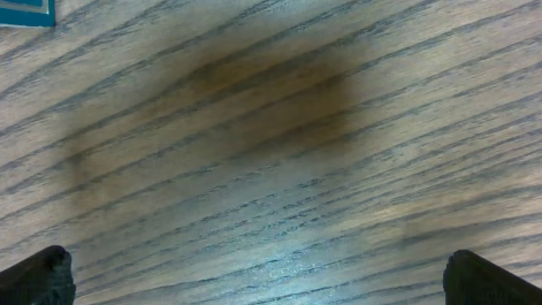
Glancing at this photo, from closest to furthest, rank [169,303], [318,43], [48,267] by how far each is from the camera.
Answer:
[48,267] → [318,43] → [169,303]

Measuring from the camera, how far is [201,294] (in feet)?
0.428

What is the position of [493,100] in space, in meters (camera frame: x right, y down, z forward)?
(0.068, -0.016, 0.113)

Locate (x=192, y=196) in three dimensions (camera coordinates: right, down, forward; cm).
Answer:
(-2.5, 1.4, 12.0)

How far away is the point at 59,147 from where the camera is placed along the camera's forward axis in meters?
0.115

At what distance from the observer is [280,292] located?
131mm

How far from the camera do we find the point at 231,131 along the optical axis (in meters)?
0.114

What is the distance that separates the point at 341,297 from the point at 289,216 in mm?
36

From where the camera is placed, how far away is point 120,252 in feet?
0.411

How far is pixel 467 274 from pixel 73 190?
11.4 cm

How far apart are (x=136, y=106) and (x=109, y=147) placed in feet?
0.052

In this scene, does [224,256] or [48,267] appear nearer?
[48,267]

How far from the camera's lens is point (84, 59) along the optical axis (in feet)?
0.351

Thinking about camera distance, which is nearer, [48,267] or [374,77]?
[48,267]

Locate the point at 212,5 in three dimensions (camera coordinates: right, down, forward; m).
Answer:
(-0.017, -0.042, 0.103)

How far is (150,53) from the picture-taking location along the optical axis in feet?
0.351

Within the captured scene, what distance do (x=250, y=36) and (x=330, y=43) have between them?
2.3 cm

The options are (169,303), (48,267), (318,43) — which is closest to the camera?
(48,267)

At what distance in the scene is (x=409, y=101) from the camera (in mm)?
112

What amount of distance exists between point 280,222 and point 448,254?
0.058 m

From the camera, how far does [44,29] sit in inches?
4.11

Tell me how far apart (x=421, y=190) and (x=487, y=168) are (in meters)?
0.022
